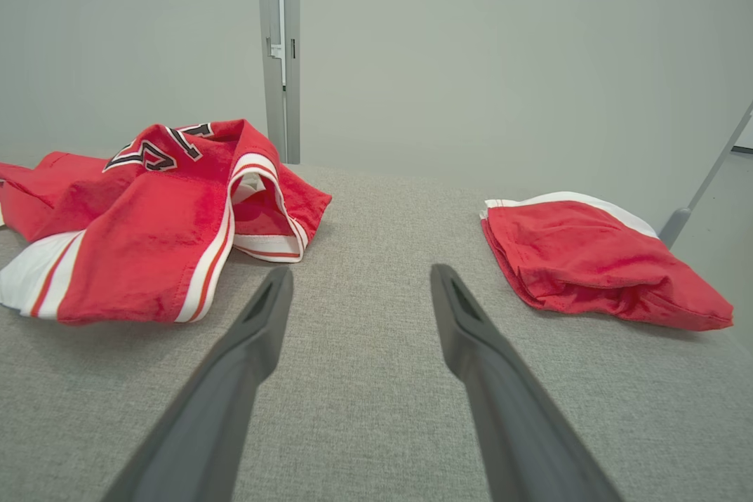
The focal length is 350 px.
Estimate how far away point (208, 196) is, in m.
0.268
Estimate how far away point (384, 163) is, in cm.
83.0
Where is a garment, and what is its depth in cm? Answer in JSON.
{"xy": [135, 220], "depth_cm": 21.9}
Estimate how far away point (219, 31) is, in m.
0.689
